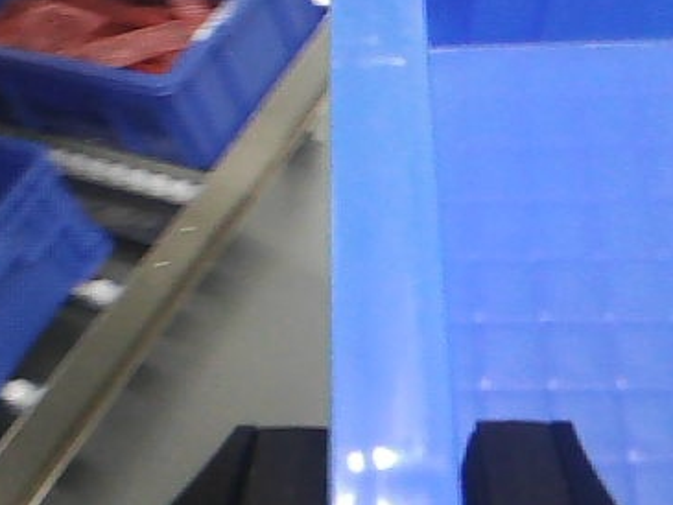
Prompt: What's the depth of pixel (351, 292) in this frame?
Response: I'd estimate 0.099 meters.

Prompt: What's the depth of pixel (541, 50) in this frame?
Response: I'd estimate 0.315 meters.

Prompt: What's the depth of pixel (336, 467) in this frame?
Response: I'd estimate 0.106 meters.

